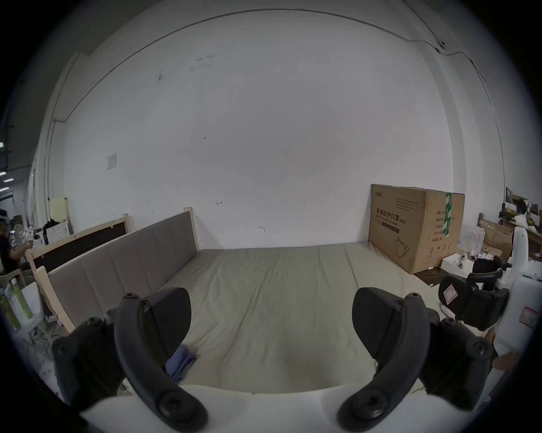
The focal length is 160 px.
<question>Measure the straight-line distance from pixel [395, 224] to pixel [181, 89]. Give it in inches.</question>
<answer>81.8</answer>
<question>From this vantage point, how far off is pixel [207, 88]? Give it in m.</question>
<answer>1.023</answer>
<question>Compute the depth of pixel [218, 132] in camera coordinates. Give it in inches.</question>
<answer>44.0</answer>
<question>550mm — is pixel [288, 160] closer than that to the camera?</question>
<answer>No.</answer>
